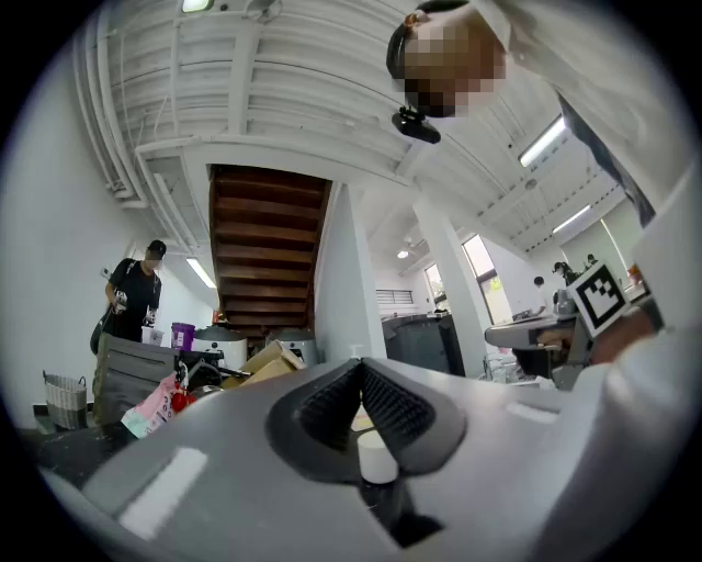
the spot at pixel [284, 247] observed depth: 187.6 cm
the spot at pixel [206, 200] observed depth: 127.0 cm
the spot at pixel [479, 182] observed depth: 175.7 cm
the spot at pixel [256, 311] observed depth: 205.3 cm
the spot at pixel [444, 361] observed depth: 116.1 cm
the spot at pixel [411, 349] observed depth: 105.9 cm
